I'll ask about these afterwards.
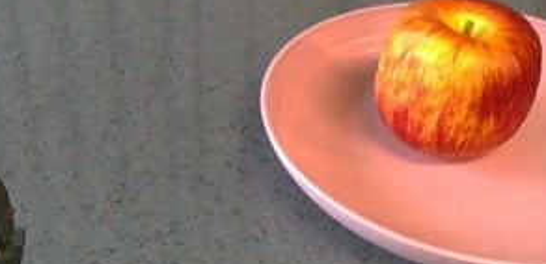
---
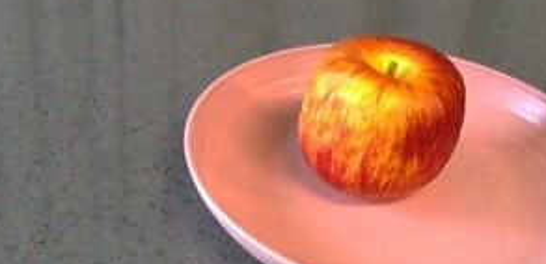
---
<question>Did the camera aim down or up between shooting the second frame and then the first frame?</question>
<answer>down</answer>
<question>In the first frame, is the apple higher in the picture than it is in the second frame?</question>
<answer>yes</answer>
